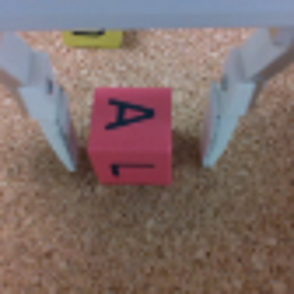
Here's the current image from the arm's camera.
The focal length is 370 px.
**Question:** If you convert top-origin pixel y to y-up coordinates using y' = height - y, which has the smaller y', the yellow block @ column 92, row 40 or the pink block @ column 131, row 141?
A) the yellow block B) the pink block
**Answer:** B

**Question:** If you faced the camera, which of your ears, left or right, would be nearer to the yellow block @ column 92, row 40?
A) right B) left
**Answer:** A

